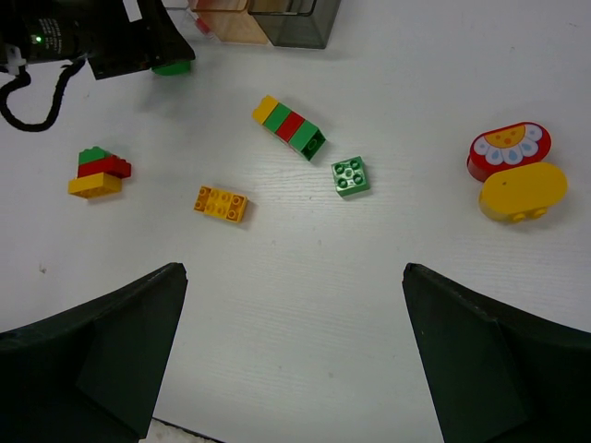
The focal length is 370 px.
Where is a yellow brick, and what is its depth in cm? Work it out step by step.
Location: (97, 185)
Edge pixels: (68, 192), (120, 180)
Apparent span = sqrt((120 - 68)**2 + (192 - 180)**2) = 53 px
Actual span ~ 7.1 cm
Distance from the camera = focal length * actual span / apparent span = 370 * 7.1 / 53 = 49.6 cm
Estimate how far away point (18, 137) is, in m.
0.606
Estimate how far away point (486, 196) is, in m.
0.310
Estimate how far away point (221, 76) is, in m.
0.479
